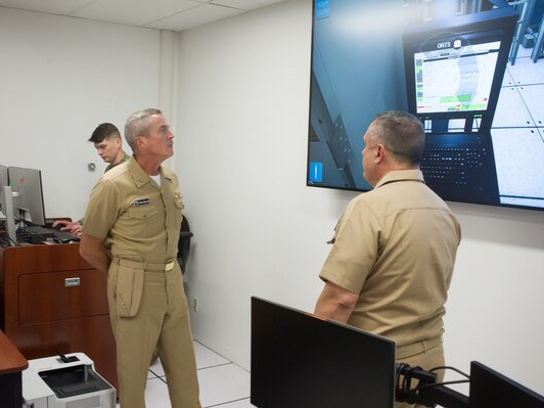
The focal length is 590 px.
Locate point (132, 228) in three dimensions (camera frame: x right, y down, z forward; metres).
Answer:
(-0.66, 0.12, 2.79)

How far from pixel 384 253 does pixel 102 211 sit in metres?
1.52

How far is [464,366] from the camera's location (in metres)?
2.72

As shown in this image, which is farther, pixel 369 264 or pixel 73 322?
pixel 73 322

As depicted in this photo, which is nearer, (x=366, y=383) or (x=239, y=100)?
(x=366, y=383)

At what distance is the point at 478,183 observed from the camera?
2.52 metres

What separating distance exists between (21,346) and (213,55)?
251cm

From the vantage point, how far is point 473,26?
246cm

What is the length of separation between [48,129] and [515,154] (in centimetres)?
359

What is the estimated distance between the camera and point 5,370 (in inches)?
86.3

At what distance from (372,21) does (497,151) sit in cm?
100

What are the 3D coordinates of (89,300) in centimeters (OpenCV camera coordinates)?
(-110, 58, 357)

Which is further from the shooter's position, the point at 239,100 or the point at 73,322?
the point at 239,100

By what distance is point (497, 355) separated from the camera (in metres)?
2.56

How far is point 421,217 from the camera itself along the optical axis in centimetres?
179

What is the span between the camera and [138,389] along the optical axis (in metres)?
2.86

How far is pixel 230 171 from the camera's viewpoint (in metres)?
4.40

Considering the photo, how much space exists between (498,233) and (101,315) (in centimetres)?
236

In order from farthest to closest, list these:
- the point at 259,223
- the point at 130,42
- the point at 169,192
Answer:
the point at 130,42
the point at 259,223
the point at 169,192

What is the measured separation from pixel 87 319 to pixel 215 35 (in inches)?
91.9

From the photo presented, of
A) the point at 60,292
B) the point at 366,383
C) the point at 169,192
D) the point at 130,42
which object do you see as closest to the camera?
the point at 366,383

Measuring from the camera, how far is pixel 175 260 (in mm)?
2972

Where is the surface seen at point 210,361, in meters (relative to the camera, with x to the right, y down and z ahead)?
(-0.46, 1.16, 4.35)
